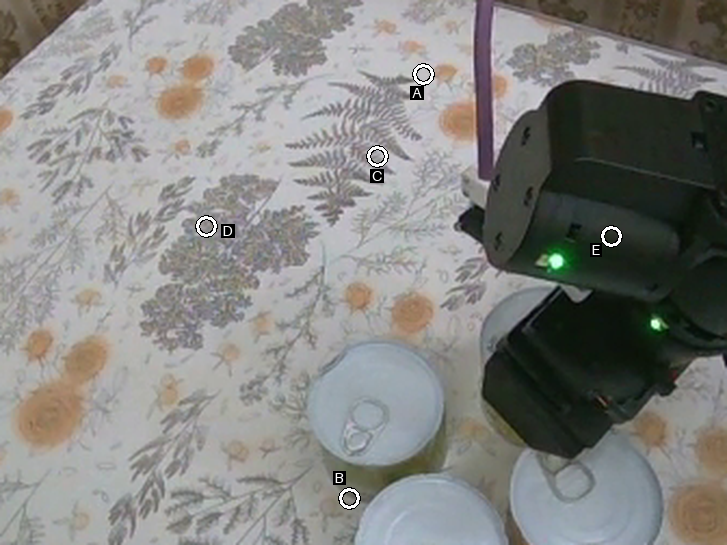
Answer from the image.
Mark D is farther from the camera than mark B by 125 mm.
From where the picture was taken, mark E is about 272 mm away.
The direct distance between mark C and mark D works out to 139 mm.
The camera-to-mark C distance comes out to 641 mm.
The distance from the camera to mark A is 685 mm.
